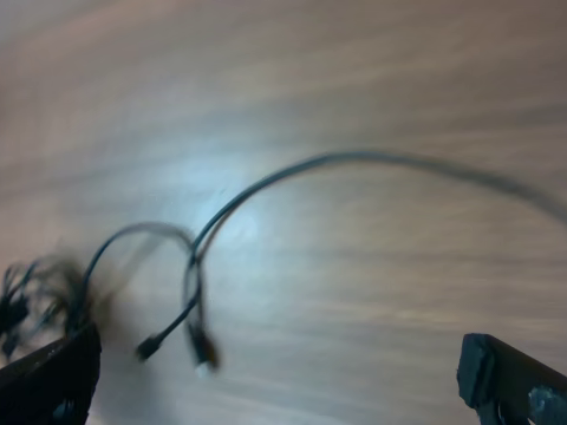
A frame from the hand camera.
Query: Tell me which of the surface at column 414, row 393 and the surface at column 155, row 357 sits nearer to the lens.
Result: The nearer one is the surface at column 414, row 393.
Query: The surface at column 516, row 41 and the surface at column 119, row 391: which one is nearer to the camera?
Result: The surface at column 516, row 41 is in front.
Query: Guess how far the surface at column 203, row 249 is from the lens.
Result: Depth: 390 mm.
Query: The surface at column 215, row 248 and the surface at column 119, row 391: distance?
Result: I get 199 mm.
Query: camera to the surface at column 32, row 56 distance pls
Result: It's 570 mm away.
